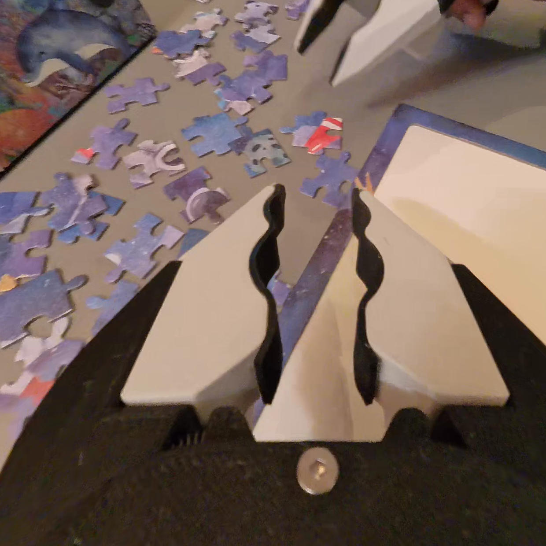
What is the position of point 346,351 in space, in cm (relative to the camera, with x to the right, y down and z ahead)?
(3.7, 3.5, 16.9)

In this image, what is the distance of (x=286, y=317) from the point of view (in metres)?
0.178

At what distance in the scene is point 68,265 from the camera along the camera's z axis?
203 millimetres

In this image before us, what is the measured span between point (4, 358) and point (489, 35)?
0.378 meters

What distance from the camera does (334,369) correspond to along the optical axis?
16.6 cm

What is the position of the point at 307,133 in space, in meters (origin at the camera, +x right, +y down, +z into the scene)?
(0.025, -0.093, 0.222)

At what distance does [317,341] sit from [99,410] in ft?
0.377

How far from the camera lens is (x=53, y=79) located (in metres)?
0.231

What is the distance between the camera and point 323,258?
7.37 inches

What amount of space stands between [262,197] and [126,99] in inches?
7.15

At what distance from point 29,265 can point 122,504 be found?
0.185 metres

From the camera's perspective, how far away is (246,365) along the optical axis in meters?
0.073

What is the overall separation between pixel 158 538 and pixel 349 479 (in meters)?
0.025

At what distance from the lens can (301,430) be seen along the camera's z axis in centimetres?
16.0

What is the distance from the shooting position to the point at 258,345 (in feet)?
0.249

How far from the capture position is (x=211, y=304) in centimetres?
8.7

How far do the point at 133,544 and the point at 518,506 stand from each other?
1.93 inches

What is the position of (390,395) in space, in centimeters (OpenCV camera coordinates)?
(2.5, 2.4, 7.3)
